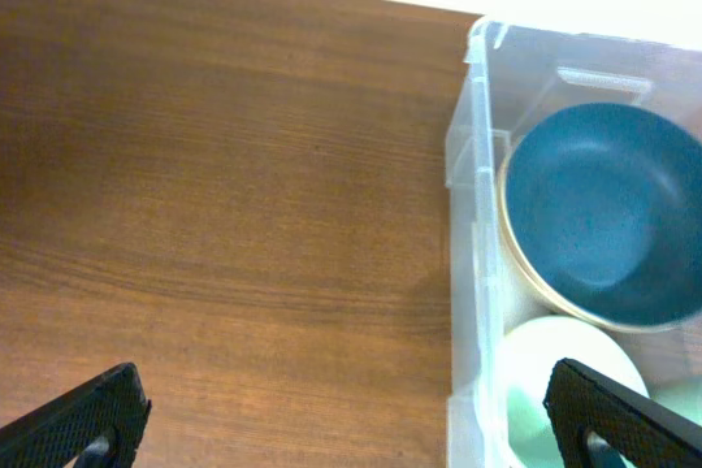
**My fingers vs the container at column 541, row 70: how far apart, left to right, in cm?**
17 centimetres right

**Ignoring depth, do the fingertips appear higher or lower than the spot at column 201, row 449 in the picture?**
Higher

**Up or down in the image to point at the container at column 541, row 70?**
Up

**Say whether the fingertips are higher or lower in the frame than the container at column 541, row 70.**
Lower

